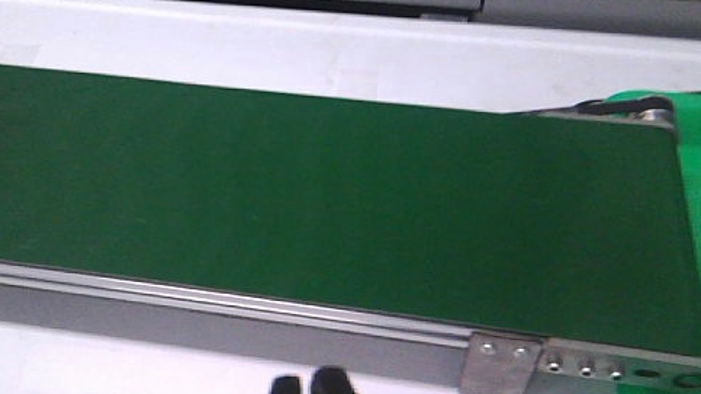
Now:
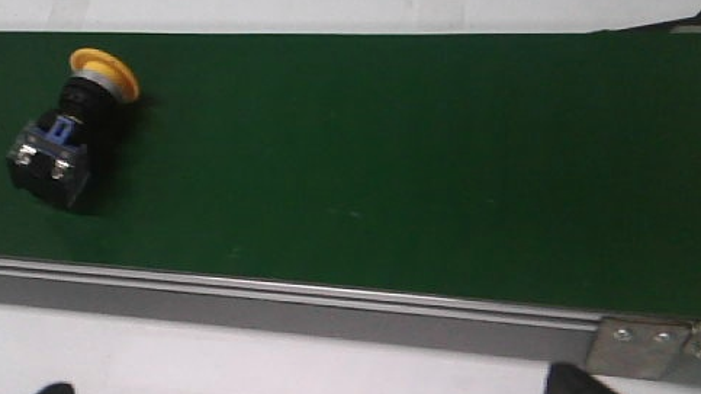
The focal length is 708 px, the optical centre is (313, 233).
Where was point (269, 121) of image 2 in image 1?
[200, 156]
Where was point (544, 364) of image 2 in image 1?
[426, 383]
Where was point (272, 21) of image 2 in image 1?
[208, 83]
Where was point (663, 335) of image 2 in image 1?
[521, 350]
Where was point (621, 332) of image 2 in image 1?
[487, 347]
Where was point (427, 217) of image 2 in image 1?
[332, 243]
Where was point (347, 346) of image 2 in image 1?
[253, 365]
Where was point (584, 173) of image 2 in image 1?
[463, 217]
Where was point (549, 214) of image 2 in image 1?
[433, 247]
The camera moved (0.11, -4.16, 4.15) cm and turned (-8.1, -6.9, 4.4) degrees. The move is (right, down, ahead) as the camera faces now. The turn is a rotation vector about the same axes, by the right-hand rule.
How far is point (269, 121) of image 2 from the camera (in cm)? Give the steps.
Match in image 1: (200, 156)
Lens distortion: small
Without the rotation = (200, 156) rotated by (8.1, 6.9, -4.4) degrees = (275, 60)
Disparity in y = 60 − 121 = -61 px
Pixels from centre = 60 − 233 = -173 px
Depth = (focal length × move down − pixels from centre × move ahead) ÷ disparity = (708 × (-4.16) − (-173) × 4.15) ÷ (-61) = (-2945.28 − (-717.95)) ÷ (-61) = -2227.33 ÷ (-61) = 36.5 cm
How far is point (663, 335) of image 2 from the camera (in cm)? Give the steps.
Match in image 1: (521, 350)
Lens distortion: small
Without the rotation = (521, 350) rotated by (8.1, 6.9, -4.4) degrees = (619, 232)
Disparity in y = 232 − 335 = -103 px
Pixels from centre = 232 − 233 = -1 px
Depth = (focal length × move down − pixels from centre × move ahead) ÷ disparity = (708 × (-4.16) − (-1) × 4.15) ÷ (-103) = (-2945.28 − (-4.15)) ÷ (-103) = -2941.13 ÷ (-103) = 28.6 cm
